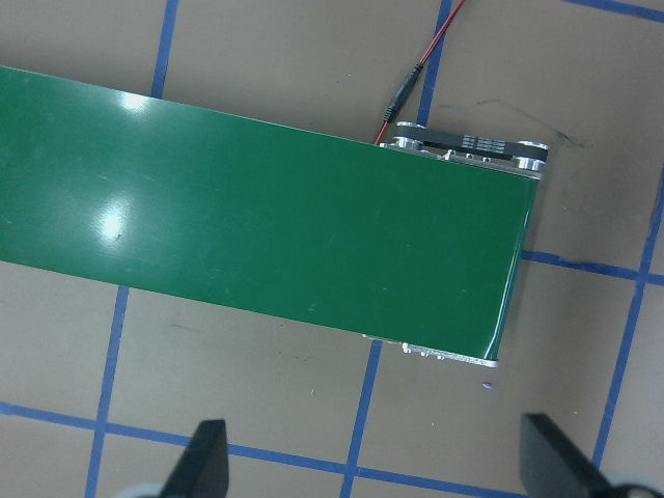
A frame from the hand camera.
Prompt: Could you tell me how far apart the spot at pixel (506, 304) and the spot at pixel (414, 185) really are (cm)?
Response: 12.3 cm

Prompt: Compute the depth of the spot at pixel (414, 185) in camera coordinates. (Unit: cm)
Response: 37.7 cm

Prompt: What distance is the spot at pixel (506, 304) from the camera at (cm)?
Response: 38.9 cm

Prompt: Estimate depth: the spot at pixel (214, 259). (Unit: cm)
Response: 38.1 cm

